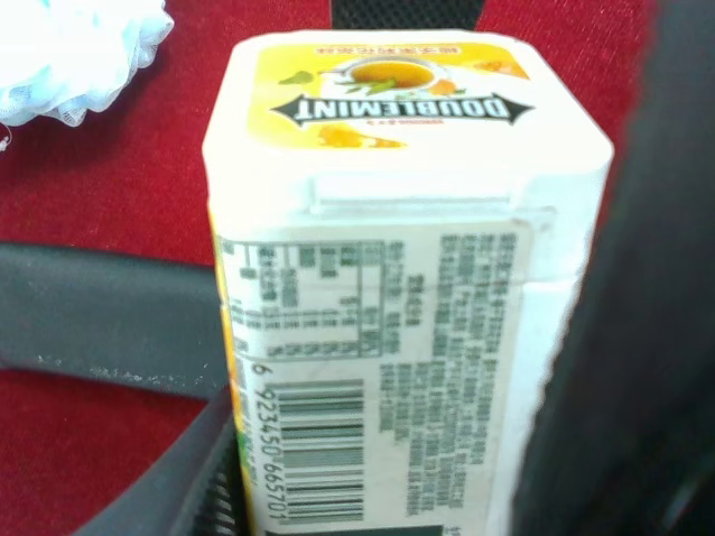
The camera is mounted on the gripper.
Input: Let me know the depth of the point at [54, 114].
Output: about 41 cm
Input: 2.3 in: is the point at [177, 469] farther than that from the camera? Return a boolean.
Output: true
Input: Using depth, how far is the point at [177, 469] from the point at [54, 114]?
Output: about 37 cm
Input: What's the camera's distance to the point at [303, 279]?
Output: about 7 cm
